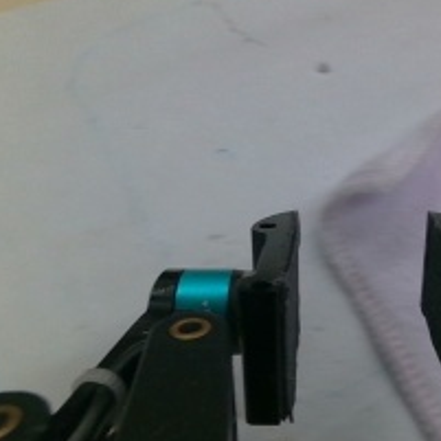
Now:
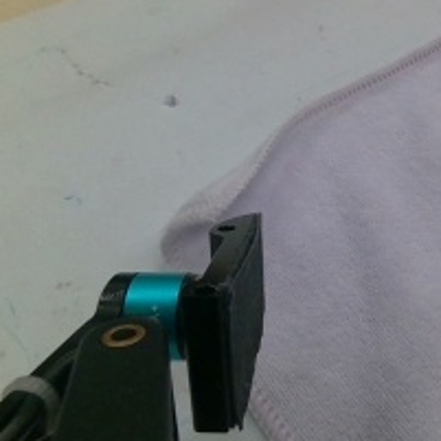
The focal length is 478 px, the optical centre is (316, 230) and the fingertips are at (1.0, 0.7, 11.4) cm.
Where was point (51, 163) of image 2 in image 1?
[205, 114]
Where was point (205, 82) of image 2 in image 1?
[357, 53]
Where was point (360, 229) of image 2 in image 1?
out of view
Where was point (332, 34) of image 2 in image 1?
out of view
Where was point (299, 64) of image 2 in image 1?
out of view
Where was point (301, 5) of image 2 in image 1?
out of view
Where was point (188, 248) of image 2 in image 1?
[346, 217]
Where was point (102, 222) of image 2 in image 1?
[255, 180]
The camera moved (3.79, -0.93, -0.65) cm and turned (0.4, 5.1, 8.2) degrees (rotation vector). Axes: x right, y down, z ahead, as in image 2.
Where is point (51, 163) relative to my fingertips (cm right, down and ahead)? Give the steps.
Same point in image 1: (205, 114)
Lens distortion: small
With the camera's turn undone = (205, 114) rotated by (-0.4, -5.1, -8.2) degrees = (144, 135)
Parallax in x = 144 - 51 = 93 px
Pixels from centre = 144 - 316 = -172 px
Depth = (focal length * move right - pixels from centre * move ahead) / parallax = (478 * 3.79 - (-172) * (-0.65)) / 93 = (1811.62 - 111.8) / 93 = 1699.82 / 93 = 18.3 cm
Right of the camera = (x - centre x) * depth / focal length = (51 - 316) * 18.3 / 478 = -10.1 cm
Down from the camera = (y - centre y) * depth / focal length = (163 - 230) * 18.3 / 478 = -2.6 cm
Offset = (right, down, depth) - fingertips = (-10.1, -2.6, 18.3) - (1.0, 0.7, 11.4) = (-11.1, -3.3, 6.9) cm
If I closed now, would that point be between the fingertips? no
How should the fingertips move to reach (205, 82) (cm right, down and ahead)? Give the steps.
Same point in image 1: (357, 53)
Lens distortion: small
With the camera's turn undone = (357, 53) rotated by (-0.4, -5.1, -8.2) degrees = (289, 56)
Parallax in x = 289 - 205 = 84 px
Pixels from centre = 289 - 316 = -27 px
Depth = (focal length * move right - pixels from centre * move ahead) / parallax = (478 * 3.79 - (-27) * (-0.65)) / 84 = (1811.62 - 17.55) / 84 = 1794.07 / 84 = 21.4 cm
Right of the camera = (x - centre x) * depth / focal length = (205 - 316) * 21.4 / 478 = -5.0 cm
Down from the camera = (y - centre y) * depth / focal length = (82 - 230) * 21.4 / 478 = -6.6 cm
Offset = (right, down, depth) - fingertips = (-5.0, -6.6, 21.4) - (1.0, 0.7, 11.4) = (-6.0, -7.3, 10.0) cm
If I closed now, would that point be between the fingertips? no
